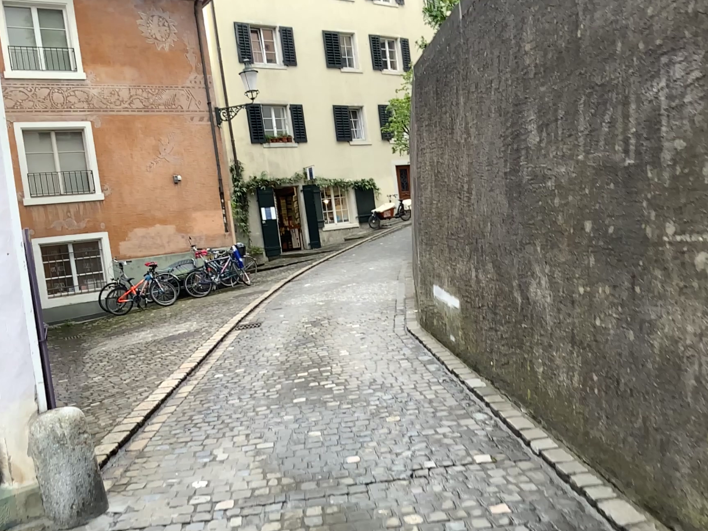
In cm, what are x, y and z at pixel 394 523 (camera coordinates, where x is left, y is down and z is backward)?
(-19, 120, -305)

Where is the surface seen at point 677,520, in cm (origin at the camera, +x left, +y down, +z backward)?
(-126, 99, -258)

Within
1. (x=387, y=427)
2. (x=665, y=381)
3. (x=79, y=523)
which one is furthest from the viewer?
(x=387, y=427)

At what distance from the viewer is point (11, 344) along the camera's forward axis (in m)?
3.19

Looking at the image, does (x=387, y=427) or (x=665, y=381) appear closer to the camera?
(x=665, y=381)

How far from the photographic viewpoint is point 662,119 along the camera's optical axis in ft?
8.60

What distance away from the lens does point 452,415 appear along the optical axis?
4.51m

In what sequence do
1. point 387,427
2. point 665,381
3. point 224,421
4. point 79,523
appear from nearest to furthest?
point 665,381 < point 79,523 < point 387,427 < point 224,421

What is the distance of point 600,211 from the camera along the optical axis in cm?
314

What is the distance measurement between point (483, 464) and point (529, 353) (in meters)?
0.79

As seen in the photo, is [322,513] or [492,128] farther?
[492,128]

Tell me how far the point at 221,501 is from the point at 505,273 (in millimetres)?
2329

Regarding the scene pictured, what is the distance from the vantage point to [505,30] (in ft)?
14.2

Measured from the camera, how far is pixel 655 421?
2.71 meters

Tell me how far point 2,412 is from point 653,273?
305cm

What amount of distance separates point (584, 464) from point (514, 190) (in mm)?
1753

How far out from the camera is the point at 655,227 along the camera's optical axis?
2.68 m

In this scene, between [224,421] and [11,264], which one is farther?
[224,421]

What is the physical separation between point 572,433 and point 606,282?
0.90m

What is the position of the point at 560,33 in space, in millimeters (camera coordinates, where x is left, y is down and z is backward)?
(-1087, -1225, -3513)

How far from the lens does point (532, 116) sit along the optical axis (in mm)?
3901

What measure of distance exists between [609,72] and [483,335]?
7.82 feet

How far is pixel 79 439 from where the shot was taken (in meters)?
3.30
